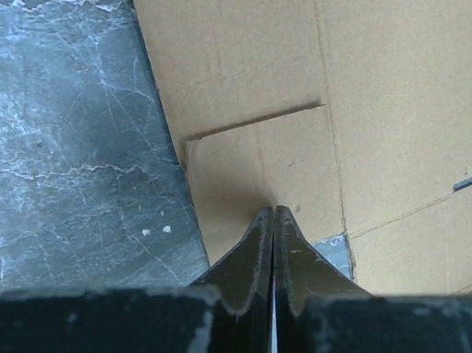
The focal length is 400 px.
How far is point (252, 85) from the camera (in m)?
0.138
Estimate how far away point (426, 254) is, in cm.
19.5
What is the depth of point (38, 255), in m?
0.128
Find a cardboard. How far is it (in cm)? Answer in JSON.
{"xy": [260, 163], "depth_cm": 14.7}
